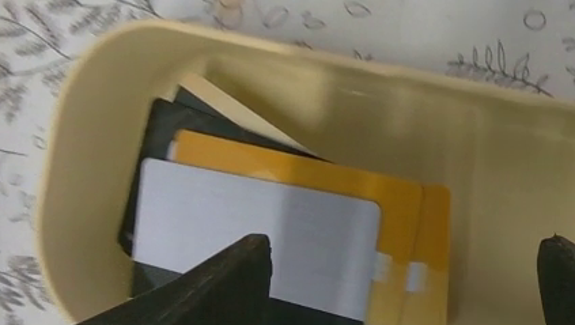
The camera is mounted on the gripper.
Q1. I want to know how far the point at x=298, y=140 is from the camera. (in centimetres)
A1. 20.0 centimetres

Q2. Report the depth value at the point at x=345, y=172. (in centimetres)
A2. 17.2 centimetres

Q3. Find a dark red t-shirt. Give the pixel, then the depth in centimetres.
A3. No dark red t-shirt in view

